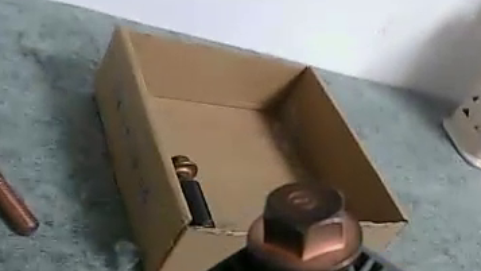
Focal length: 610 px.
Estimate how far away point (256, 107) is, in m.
0.462
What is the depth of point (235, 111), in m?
0.449
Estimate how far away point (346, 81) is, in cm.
58.5
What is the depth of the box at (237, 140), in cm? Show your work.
Actual span ≈ 15.9 cm
Edges: (111, 163), (345, 121)
Span in pixels = √((345 - 111)² + (163 - 121)²) = 238 px
Distance = focal length · actual span / span in pixels = 610 · 15.9 / 238 = 40.8 cm
